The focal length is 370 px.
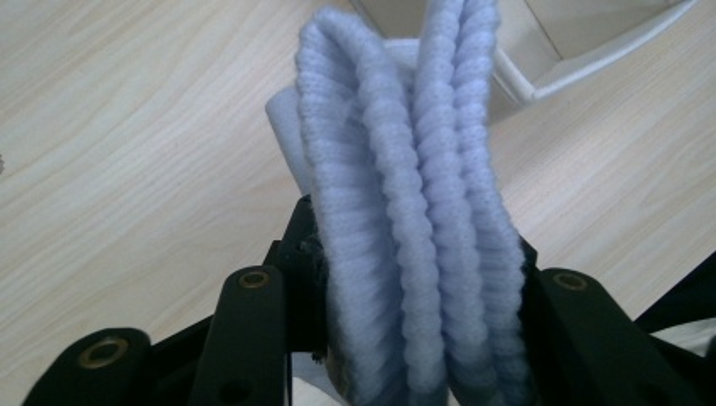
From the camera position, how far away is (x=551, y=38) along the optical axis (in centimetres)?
26.3

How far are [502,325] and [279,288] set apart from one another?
0.147 ft

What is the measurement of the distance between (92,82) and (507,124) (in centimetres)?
29.9

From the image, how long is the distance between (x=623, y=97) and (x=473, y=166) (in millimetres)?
287

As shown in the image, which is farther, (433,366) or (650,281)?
(650,281)

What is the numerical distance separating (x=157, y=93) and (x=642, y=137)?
0.364m

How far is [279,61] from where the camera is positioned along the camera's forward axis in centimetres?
26.2

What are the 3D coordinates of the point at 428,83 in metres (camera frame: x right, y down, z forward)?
(0.014, -0.024, 0.074)

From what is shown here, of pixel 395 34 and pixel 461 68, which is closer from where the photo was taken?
pixel 461 68

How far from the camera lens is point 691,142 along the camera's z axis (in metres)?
0.285

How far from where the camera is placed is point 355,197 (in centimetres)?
7.4

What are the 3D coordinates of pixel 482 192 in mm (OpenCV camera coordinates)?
(24, -2, 72)

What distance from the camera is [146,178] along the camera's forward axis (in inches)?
10.06

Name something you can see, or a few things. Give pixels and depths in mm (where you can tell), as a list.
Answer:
- cloth (412, 210): 71 mm
- bin (583, 51)

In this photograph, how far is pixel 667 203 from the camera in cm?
28.4

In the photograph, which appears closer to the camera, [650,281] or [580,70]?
[580,70]

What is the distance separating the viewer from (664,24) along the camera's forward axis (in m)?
0.170

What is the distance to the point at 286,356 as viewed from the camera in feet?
0.186
